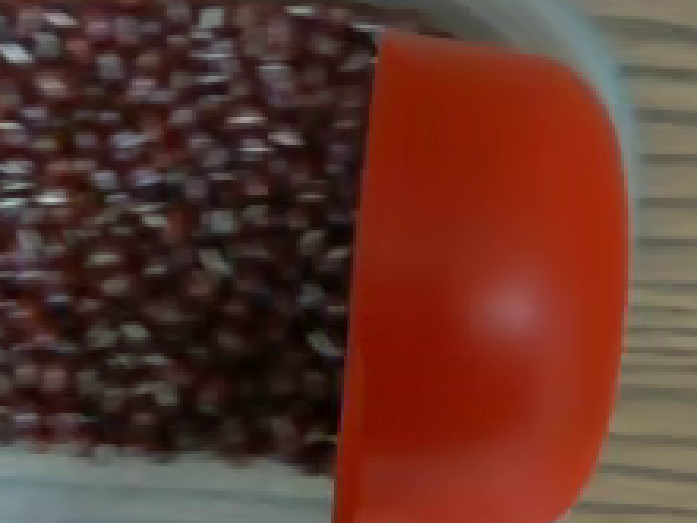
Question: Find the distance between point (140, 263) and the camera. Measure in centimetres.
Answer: Seen from the camera, point (140, 263) lies at a depth of 19.7 centimetres.

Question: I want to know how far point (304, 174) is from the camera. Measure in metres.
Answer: Looking through the camera, point (304, 174) is about 0.197 metres away.

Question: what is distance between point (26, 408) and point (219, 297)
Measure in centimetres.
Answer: The distance of point (26, 408) from point (219, 297) is about 4.3 centimetres.

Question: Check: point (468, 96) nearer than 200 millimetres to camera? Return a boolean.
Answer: True

